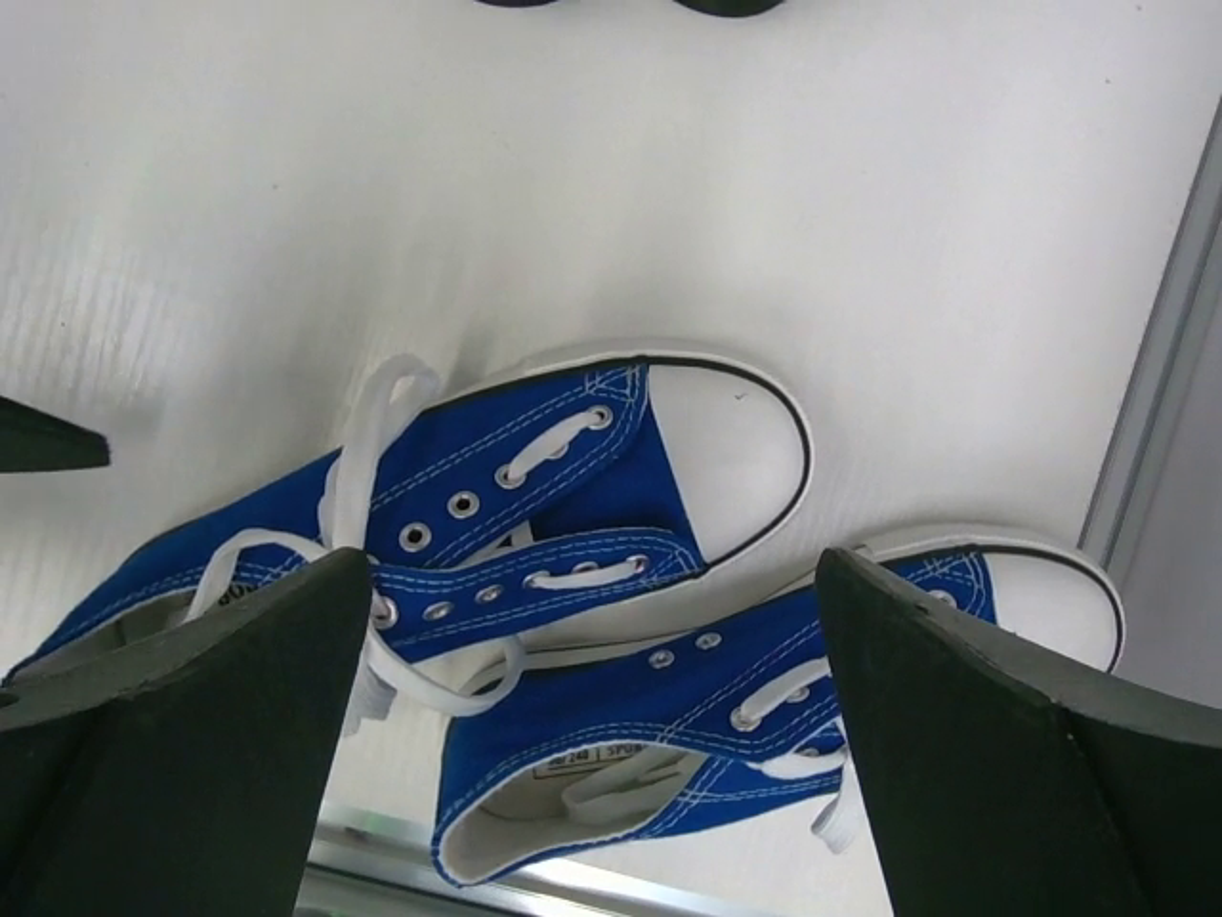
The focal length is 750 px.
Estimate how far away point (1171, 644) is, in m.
0.29
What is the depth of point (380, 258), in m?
0.28
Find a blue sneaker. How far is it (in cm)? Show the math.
Location: (548, 495)
Endpoints: (137, 552), (789, 515)
Apparent size = √((789 - 137)² + (552 - 515)²) = 653 px
Real size ≈ 21.0 cm
Distance = focal length · real size / apparent size = 750 · 21.0 / 653 = 24.1 cm
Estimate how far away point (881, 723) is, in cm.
11.7
